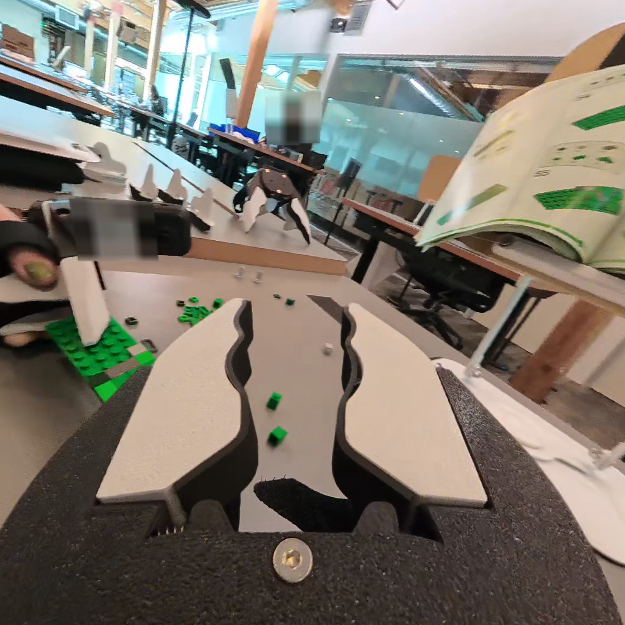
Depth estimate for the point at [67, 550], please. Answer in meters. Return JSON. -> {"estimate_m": 0.050}
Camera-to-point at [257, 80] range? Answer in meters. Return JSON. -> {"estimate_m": 4.762}
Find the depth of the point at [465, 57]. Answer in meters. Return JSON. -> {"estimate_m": 3.876}
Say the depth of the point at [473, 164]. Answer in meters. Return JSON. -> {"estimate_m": 0.373}
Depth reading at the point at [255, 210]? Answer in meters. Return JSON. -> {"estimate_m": 0.593}
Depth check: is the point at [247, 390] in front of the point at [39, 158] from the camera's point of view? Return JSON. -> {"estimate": true}
